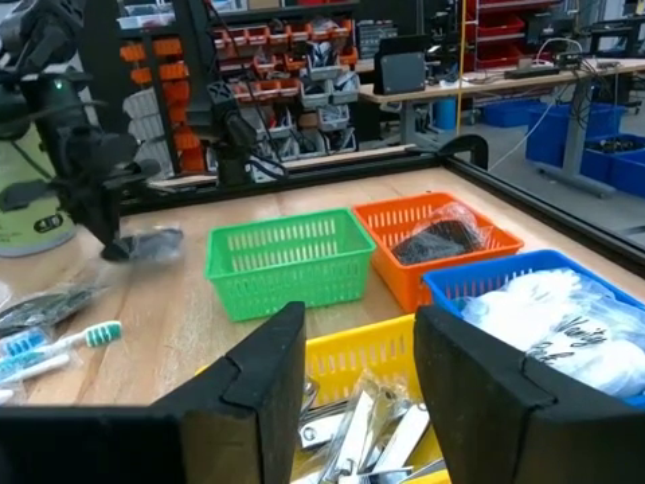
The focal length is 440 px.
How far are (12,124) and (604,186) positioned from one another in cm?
352.3

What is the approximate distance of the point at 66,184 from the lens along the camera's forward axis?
0.475 metres

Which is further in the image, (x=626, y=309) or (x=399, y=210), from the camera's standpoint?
(x=399, y=210)

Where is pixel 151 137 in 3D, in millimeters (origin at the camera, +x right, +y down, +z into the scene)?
(-1092, -663, 2750)

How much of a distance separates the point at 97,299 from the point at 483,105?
16.593 feet

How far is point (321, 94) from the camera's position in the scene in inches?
93.70

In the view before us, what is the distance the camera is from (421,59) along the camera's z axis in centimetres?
237.6

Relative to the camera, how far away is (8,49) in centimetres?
43.5

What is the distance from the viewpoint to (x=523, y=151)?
13.622ft

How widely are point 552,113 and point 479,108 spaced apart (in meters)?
1.410

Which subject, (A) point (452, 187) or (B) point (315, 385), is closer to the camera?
(B) point (315, 385)

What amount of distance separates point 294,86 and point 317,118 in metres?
0.213

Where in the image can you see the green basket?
(290, 264)

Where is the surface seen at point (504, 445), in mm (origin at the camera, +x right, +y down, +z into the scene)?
(27, 30, 64)

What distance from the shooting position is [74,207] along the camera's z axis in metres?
0.502

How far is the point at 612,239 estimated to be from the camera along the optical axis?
435mm

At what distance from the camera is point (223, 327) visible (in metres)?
0.398

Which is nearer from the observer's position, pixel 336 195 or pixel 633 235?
pixel 336 195
